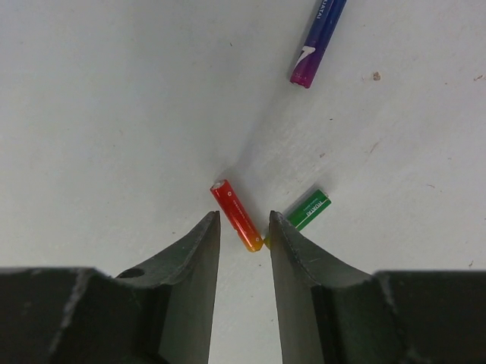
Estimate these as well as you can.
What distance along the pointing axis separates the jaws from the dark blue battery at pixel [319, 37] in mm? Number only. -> 52
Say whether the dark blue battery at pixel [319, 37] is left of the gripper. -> No
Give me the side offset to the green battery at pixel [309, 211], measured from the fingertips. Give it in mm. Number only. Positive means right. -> 35
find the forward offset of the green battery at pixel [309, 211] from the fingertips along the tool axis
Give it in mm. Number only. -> 9
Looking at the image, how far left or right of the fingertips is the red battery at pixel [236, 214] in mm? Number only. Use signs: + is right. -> -4
